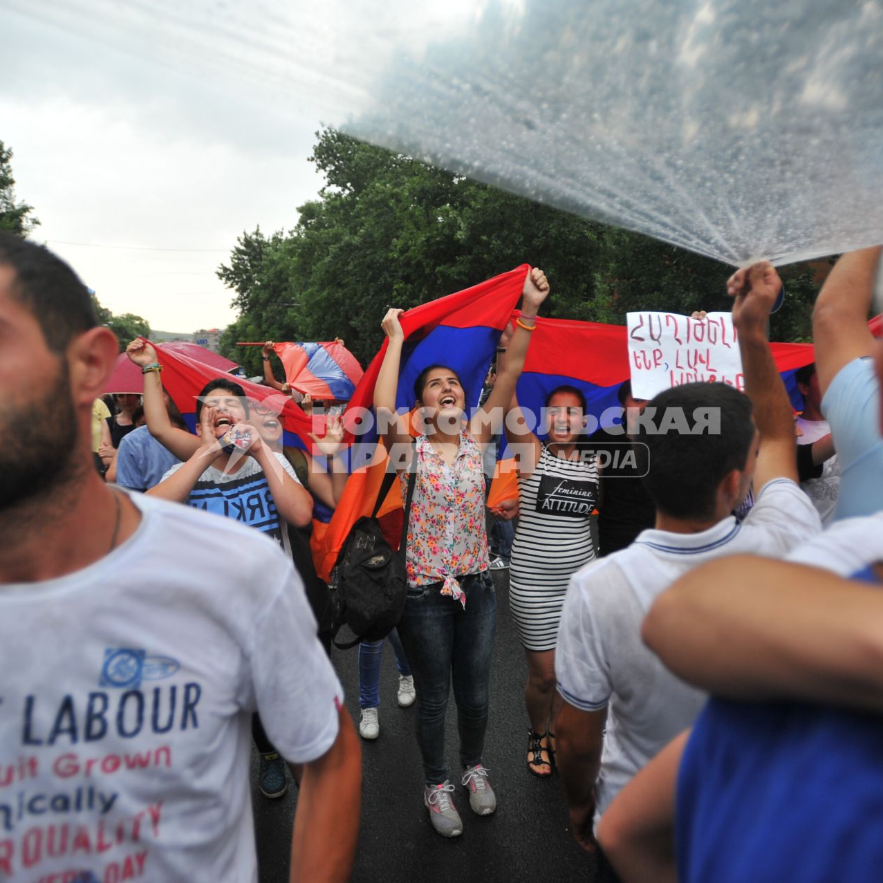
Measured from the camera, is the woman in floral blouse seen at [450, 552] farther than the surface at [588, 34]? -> yes
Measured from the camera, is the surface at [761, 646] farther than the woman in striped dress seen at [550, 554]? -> no
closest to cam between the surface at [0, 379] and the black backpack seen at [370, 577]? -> the surface at [0, 379]
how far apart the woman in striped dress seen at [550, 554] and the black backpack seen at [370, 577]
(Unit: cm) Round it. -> 70 cm
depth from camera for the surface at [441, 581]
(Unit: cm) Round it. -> 296 cm
